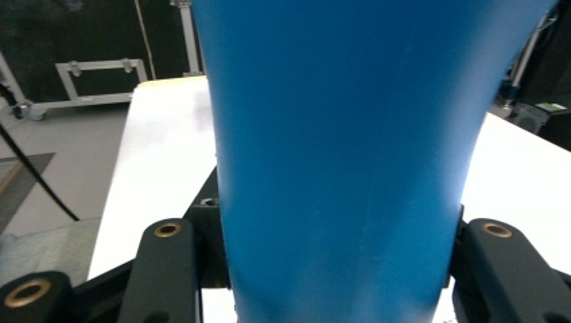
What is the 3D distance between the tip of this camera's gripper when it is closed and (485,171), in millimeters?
317

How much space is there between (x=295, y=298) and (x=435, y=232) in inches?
1.26

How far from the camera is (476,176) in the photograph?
329mm

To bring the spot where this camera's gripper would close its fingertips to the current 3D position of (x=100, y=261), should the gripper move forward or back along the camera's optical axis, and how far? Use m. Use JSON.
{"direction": "forward", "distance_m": 0.116}

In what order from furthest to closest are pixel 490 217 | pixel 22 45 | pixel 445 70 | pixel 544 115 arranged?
pixel 22 45 → pixel 544 115 → pixel 490 217 → pixel 445 70

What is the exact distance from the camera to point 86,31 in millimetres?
1563

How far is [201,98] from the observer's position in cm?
49.4

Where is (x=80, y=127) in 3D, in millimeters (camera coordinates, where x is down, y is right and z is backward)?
(-203, -1230, -1745)

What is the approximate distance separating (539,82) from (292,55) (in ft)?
8.346

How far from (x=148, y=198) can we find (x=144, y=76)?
1.705 metres

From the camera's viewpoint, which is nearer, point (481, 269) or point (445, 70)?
point (445, 70)

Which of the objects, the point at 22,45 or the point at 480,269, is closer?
the point at 480,269

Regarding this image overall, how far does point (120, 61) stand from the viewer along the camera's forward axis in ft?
5.485

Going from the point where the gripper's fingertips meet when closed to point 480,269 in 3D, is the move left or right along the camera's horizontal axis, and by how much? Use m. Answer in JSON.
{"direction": "right", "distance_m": 0.034}

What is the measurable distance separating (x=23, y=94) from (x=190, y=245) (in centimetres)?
222.2

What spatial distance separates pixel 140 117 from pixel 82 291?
41.9cm

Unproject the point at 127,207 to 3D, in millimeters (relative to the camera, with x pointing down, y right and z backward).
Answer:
(45, -150, -278)

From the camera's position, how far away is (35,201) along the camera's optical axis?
1.226m

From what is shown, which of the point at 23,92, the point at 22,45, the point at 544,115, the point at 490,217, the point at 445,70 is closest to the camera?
the point at 445,70

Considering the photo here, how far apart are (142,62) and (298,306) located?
1.935 m

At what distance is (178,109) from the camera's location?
18.09 inches

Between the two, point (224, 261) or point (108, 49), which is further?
point (108, 49)

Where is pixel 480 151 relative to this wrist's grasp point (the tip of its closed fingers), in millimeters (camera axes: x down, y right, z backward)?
(-19, 242, -261)

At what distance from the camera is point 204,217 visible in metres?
0.081

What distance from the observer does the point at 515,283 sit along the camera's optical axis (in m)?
0.055

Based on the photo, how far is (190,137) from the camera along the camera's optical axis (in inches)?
15.24

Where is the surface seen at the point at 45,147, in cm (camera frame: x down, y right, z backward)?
(-7.3, -128.9, -155.9)
